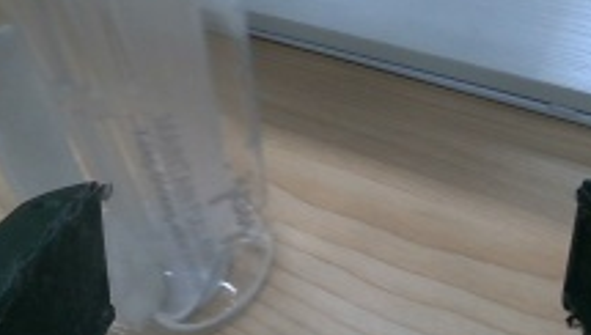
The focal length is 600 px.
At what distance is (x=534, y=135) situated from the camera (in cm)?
23.1

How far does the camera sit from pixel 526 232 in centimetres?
20.3

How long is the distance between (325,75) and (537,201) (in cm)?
10.2

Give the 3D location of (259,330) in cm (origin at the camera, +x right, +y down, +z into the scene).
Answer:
(-1.1, 5.1, 18.6)

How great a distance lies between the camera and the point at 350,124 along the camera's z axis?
24.1 cm

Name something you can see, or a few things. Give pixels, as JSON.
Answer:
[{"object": "cup", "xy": [105, 83]}]

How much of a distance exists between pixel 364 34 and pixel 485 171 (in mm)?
78

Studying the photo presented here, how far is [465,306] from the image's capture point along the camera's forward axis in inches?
7.35

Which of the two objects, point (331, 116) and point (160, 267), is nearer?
point (160, 267)

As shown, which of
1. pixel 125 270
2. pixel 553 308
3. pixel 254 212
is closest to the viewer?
pixel 125 270

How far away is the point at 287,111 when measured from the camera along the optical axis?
9.76 inches

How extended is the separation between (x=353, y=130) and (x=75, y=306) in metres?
0.168

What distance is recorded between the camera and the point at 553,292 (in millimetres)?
188

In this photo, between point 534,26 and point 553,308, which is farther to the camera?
point 534,26

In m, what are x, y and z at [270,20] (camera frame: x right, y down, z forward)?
(-0.011, -0.066, 0.270)

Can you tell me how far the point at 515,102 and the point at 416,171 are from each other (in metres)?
0.053

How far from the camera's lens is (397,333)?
0.182 m

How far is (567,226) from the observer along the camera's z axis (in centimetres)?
20.3
